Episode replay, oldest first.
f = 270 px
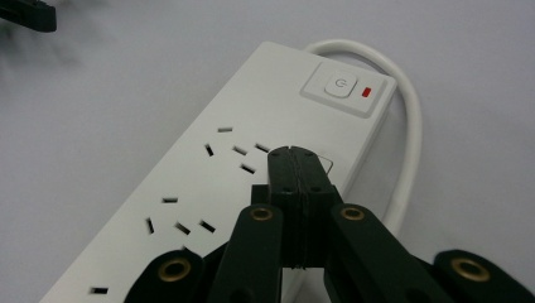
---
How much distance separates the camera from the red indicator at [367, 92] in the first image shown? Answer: 139 millimetres
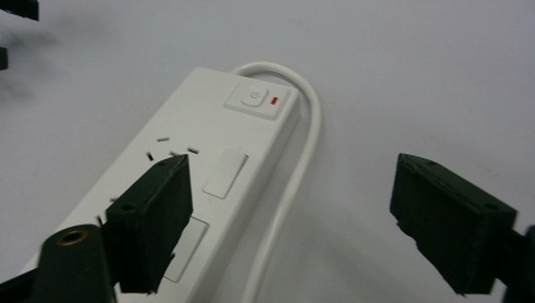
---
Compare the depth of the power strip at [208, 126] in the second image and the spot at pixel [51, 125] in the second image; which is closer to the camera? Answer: the power strip at [208, 126] in the second image
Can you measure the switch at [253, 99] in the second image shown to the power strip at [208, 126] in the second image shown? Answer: 34 millimetres
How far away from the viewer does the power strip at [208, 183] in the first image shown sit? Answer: 127 millimetres
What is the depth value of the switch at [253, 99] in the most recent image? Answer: 182 millimetres
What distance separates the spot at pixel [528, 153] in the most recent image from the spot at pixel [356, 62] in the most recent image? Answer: 131 millimetres
